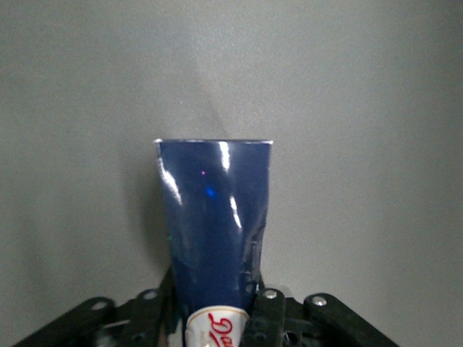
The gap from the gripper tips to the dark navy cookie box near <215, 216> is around 6.7 centimeters.
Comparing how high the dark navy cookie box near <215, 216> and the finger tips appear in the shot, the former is higher.
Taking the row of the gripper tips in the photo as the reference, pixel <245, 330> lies below it.
